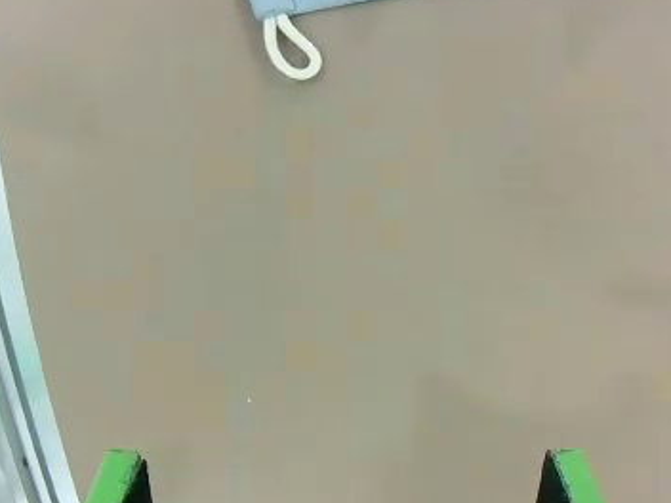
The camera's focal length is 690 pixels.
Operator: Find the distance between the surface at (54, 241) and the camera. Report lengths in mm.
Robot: 318
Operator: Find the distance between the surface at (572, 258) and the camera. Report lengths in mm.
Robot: 309
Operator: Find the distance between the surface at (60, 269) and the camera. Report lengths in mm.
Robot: 320
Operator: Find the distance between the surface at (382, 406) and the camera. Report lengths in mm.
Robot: 321
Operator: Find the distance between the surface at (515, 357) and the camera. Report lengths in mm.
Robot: 316
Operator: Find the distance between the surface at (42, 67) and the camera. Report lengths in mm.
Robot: 308
